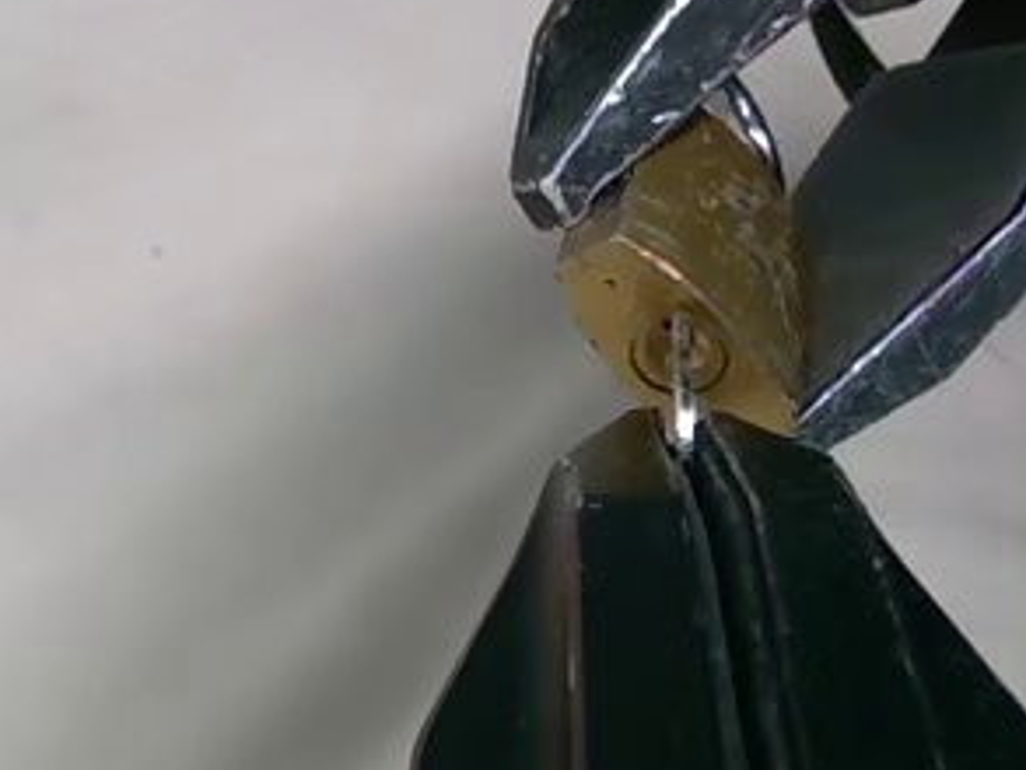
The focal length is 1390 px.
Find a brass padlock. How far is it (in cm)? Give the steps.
Position in the image: (688, 243)
Endpoints: (620, 183), (800, 392)
Apparent size = sqrt((800 - 620)**2 + (392 - 183)**2) = 276 px
True size ~ 2.2 cm
Distance from the camera = focal length * true size / apparent size = 1390 * 2.2 / 276 = 11.1 cm
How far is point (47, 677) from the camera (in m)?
0.206
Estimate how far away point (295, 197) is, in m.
0.307
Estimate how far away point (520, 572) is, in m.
0.078
